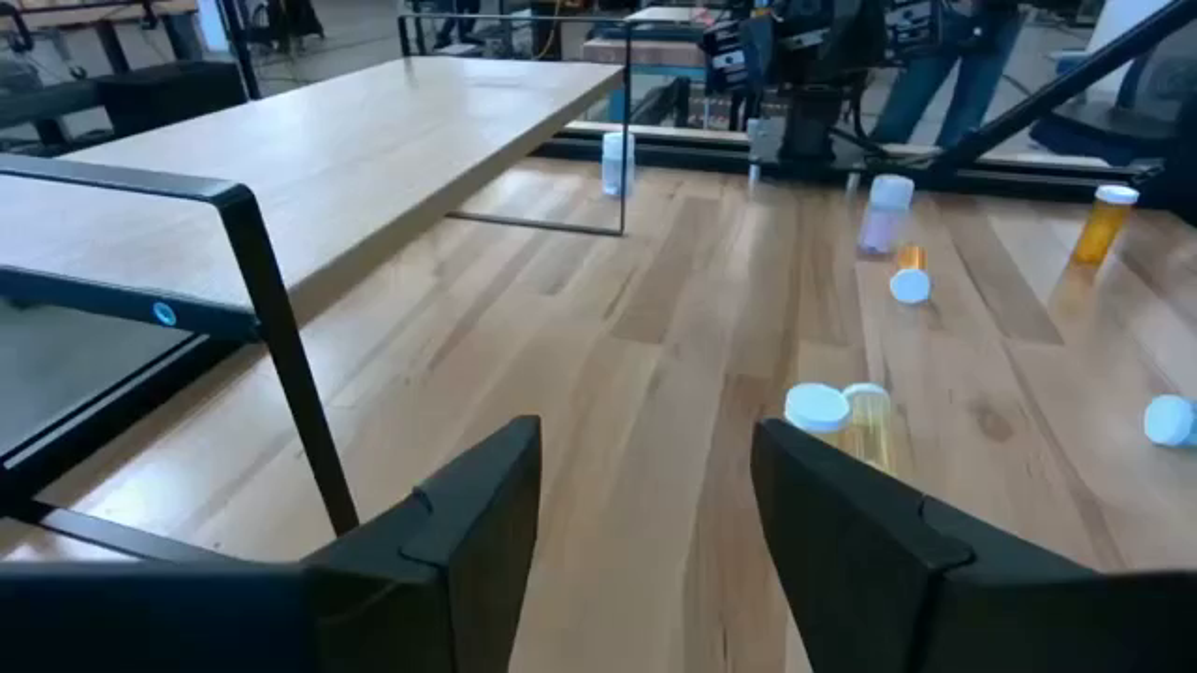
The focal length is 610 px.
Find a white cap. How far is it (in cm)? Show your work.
Location: (816, 402)
Edges: (786, 408), (848, 408)
Apparent size = 848 − 786 = 62 px
Physical size ≈ 2.5 cm
Distance from the camera = focal length × physical size / apparent size = 610 × 2.5 / 62 = 24.6 cm
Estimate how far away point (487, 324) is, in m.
0.428
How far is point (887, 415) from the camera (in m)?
0.344
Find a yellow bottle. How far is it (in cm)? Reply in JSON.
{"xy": [1115, 202], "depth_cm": 47.5}
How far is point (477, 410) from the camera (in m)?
0.350
